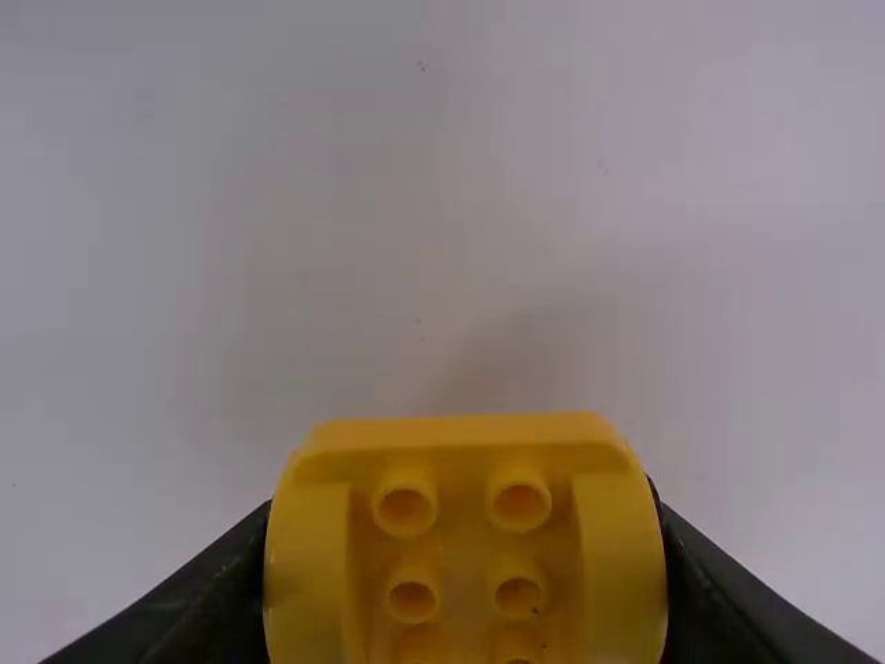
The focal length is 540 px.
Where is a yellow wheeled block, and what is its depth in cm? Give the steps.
Location: (495, 538)
Endpoints: (267, 538), (660, 538)
Span in pixels = 660 − 267 = 393 px
Real span ≈ 5.7 cm
Depth = focal length × real span / span in pixels = 540 × 5.7 / 393 = 7.8 cm
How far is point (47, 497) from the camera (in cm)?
12.2
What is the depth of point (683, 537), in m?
0.080
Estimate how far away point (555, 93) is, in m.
0.104
